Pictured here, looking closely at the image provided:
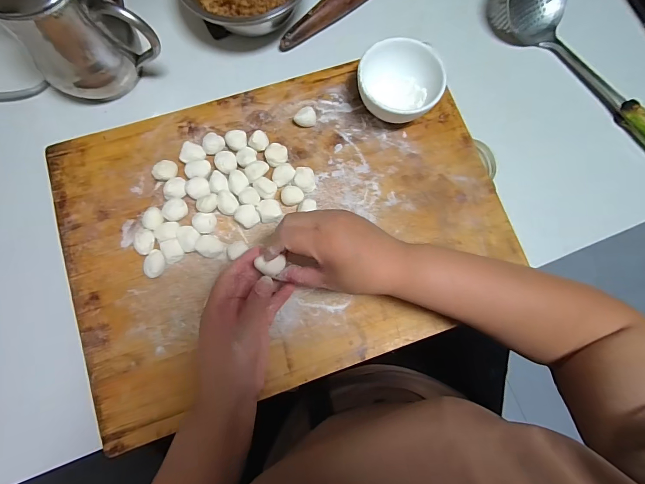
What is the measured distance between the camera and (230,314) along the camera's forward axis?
1.020 feet

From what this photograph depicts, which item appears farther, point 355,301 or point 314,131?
point 314,131

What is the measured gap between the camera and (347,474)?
0.25m

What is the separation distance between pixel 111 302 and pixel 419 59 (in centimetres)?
46.1

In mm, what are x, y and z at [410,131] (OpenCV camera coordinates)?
(110, -138, 433)

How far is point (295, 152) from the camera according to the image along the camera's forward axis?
0.42 meters

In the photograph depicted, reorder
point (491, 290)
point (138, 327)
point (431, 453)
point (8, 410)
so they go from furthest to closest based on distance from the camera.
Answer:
point (8, 410)
point (138, 327)
point (491, 290)
point (431, 453)

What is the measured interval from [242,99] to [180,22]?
0.540ft

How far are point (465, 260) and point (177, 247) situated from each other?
298mm

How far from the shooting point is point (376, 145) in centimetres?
42.4

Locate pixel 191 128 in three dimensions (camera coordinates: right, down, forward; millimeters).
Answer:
(-160, -139, 423)

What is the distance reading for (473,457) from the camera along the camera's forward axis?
235 mm

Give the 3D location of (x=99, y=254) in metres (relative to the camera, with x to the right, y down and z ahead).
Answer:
(-0.251, 0.014, 0.389)

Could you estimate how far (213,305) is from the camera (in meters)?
0.31

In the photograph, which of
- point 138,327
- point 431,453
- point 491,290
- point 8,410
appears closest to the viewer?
point 431,453

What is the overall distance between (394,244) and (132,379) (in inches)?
12.01

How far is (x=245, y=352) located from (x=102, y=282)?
0.681ft

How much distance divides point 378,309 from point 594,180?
400mm

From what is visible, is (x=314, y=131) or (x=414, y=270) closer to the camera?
(x=414, y=270)

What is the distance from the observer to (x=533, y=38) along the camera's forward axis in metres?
0.49

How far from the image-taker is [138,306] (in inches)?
14.79

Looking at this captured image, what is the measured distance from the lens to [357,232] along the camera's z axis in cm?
30.4

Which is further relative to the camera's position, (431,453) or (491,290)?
(491,290)
